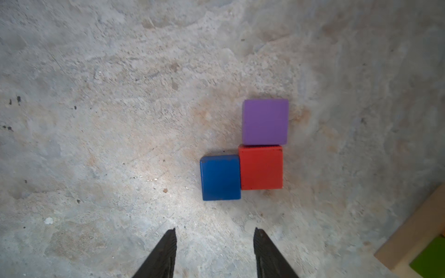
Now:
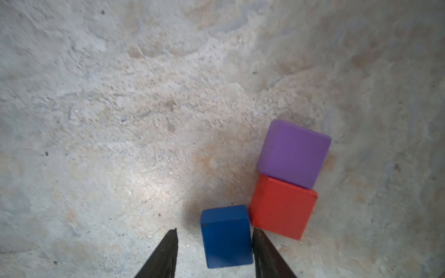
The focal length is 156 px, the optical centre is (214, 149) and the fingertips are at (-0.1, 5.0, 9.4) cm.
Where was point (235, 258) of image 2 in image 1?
[225, 193]
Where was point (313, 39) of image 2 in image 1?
[291, 12]
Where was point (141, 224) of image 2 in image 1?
[149, 169]
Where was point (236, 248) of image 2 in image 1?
[227, 187]
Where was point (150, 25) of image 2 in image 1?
[160, 2]
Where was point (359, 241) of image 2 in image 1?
[332, 187]
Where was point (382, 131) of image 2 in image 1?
[349, 89]
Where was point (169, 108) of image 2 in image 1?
[173, 70]
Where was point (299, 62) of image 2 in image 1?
[279, 31]
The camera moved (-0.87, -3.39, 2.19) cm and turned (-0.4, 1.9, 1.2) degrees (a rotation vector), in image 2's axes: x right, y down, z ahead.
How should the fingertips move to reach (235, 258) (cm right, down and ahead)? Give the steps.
In image 1: (225, 193)
Lens distortion: small
Corrected for the turn = (225, 193) rotated by (0.4, -1.9, -1.2) degrees = (221, 192)
Disparity in y = 192 - 258 = -66 px
Pixels from centre = 192 - 149 = 43 px
Depth = (focal length * move down - pixels from centre * move ahead) / disparity = (156 * (-3.39) - 43 * 2.19) / (-66) = (-528.84 - 94.17) / (-66) = -623.01 / (-66) = 9.4 cm
Right of the camera ~ 1.2 cm
Down from the camera ~ 6.1 cm
Offset = (right, down, depth) - fingertips = (1.2, 6.1, 9.4) - (-0.1, 5.0, 9.4) = (1.3, 1.1, 0.0) cm
Between the fingers? yes
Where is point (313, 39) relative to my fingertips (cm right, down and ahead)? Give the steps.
In image 1: (291, 12)
Lens distortion: small
Corrected for the turn = (291, 12) rotated by (0.4, -1.9, -1.2) degrees = (282, 11)
Disparity in x = 282 - 313 = -31 px
Pixels from centre = 282 - 214 = 68 px
Depth = (focal length * move right - pixels from centre * move ahead) / disparity = (156 * (-0.87) - 68 * 2.19) / (-31) = (-135.72 - 148.92) / (-31) = -284.64 / (-31) = 9.2 cm
Right of the camera ~ 5.8 cm
Down from the camera ~ -6.1 cm
Offset = (right, down, depth) - fingertips = (5.8, -6.1, 9.2) - (-0.1, 5.0, 9.4) = (5.9, -11.1, -0.2) cm
Between the fingers? no
